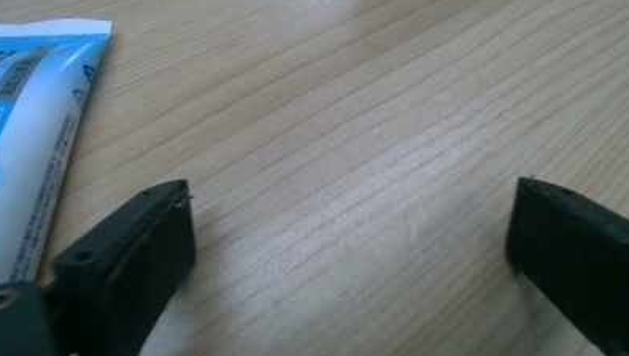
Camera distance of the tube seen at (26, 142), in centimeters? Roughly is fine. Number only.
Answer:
9
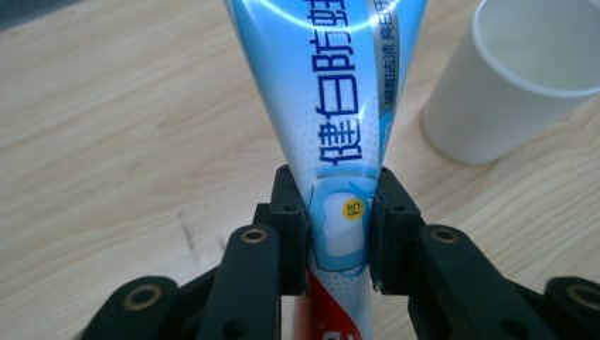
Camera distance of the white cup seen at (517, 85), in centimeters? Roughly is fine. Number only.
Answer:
14
